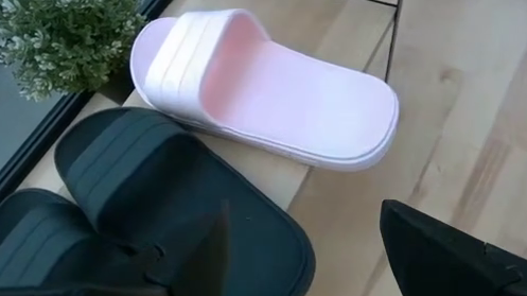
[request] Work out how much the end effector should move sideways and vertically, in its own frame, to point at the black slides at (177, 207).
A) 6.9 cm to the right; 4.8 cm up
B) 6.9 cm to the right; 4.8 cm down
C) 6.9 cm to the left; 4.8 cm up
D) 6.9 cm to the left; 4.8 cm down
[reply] D)
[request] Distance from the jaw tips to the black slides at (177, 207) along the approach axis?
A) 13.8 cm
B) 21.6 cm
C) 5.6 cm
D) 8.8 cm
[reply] D)
